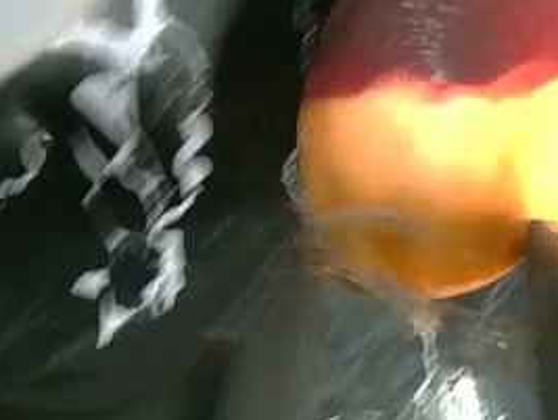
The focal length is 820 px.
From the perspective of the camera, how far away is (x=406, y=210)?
0.444ft

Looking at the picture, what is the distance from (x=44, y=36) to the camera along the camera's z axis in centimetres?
14.4

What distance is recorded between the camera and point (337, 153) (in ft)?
0.442

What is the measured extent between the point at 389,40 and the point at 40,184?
0.065 metres

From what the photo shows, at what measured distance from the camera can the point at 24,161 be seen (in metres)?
0.148

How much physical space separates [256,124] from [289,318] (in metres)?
0.060

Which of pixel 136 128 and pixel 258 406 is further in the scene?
pixel 136 128

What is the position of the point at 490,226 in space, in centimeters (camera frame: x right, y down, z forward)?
(3.7, 0.3, 13.9)

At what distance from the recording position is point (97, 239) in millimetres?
156

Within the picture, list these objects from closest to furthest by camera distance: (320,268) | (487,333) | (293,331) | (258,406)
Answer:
(258,406) < (293,331) < (320,268) < (487,333)

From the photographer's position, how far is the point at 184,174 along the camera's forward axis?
16.0 cm

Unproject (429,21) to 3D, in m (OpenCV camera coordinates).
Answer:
(0.025, -0.031, 0.132)

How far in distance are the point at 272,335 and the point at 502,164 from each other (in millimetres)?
57

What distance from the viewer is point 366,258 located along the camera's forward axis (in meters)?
0.140

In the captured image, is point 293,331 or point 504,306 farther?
point 504,306

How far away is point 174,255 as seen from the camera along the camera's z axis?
0.163 m

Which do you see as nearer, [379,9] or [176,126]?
[379,9]

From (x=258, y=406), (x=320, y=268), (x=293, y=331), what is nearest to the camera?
(x=258, y=406)

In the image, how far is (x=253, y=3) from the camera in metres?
0.158

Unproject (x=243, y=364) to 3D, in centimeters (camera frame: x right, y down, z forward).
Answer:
(-0.3, 1.6, 9.0)

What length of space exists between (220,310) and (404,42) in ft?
0.185

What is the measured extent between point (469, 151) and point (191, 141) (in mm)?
54
